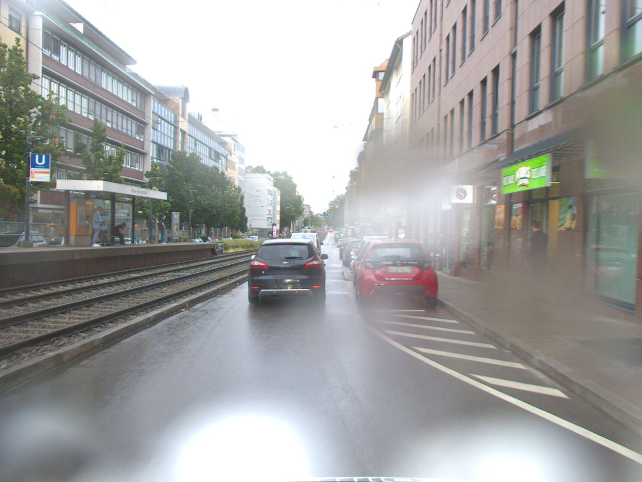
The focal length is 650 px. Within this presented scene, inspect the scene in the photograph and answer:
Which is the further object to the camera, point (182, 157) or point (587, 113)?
point (182, 157)

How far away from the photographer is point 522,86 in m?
16.7

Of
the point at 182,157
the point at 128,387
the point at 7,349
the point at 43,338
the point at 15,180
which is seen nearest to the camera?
the point at 128,387

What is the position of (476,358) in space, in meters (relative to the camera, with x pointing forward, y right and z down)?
(8.45, 2.04, 1.47)

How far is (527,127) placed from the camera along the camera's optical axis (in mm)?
16025

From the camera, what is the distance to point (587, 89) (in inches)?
483

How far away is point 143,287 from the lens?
21611mm

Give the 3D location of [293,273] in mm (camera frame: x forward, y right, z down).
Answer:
(14026, -581, 670)

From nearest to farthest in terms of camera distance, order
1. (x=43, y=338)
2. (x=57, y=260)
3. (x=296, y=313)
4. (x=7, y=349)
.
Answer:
1. (x=7, y=349)
2. (x=43, y=338)
3. (x=296, y=313)
4. (x=57, y=260)

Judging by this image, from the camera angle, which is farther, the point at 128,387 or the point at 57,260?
the point at 57,260

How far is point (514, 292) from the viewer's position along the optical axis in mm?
16686

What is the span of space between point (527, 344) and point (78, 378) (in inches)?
223

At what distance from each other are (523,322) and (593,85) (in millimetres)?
4519

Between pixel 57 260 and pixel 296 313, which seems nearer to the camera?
pixel 296 313

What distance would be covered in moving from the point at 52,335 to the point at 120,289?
9.11 meters

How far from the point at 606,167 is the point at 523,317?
2.95 meters

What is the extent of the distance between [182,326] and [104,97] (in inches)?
2151

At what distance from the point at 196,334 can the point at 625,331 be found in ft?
21.6

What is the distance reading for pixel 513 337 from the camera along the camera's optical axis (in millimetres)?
9281

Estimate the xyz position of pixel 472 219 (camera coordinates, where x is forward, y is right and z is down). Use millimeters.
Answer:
(25061, 5878, -807)

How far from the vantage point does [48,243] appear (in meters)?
26.9

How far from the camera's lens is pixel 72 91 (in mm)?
53844

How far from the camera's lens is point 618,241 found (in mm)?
11849
